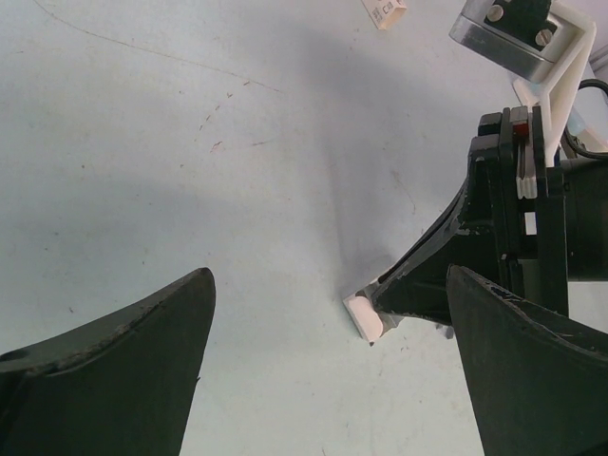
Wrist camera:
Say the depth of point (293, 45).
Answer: About 32.7 cm from the camera.
